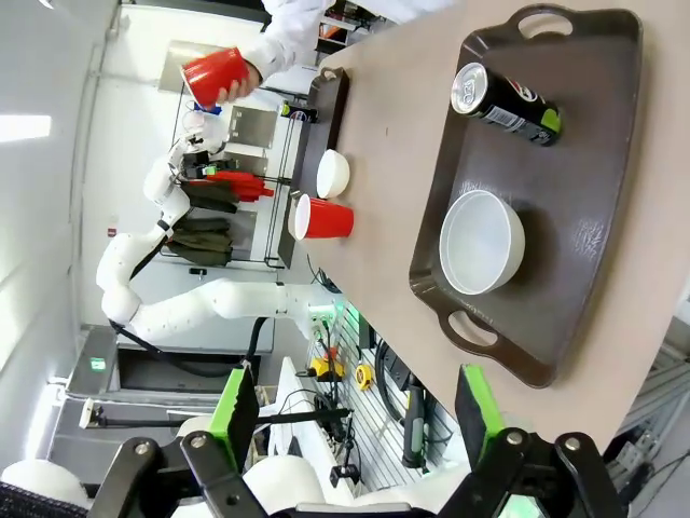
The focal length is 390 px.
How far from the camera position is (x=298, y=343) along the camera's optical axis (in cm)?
417.5

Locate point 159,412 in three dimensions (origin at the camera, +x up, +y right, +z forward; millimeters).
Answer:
(-1610, -2063, 3765)

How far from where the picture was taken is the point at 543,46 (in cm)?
36.7

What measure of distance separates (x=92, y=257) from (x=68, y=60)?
2.41 meters

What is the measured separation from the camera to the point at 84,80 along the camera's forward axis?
120.52 inches

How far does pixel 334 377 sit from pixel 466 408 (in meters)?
1.05

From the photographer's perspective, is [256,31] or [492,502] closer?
[492,502]

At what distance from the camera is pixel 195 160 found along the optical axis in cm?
108.9

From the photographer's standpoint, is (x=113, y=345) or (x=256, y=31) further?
(x=113, y=345)

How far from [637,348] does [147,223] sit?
4.78 m

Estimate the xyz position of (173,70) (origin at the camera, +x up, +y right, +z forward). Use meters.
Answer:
(2.209, -1.949, 3.719)

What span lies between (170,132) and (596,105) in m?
4.51

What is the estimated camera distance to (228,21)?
3.72m

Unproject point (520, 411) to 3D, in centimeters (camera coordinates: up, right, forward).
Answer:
(-16.0, 19.2, 38.1)

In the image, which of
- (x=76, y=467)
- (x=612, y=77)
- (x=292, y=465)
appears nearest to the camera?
(x=612, y=77)

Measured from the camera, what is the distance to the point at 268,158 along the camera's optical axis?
4.58 m

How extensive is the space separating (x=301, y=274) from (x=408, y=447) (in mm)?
3710

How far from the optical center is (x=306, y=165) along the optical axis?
3.885 feet

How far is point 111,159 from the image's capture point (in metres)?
3.81

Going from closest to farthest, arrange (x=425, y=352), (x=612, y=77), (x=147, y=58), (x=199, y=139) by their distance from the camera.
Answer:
(x=612, y=77) < (x=425, y=352) < (x=199, y=139) < (x=147, y=58)

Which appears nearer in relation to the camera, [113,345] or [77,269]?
[77,269]

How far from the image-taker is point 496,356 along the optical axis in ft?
1.30

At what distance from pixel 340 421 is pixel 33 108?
3187mm
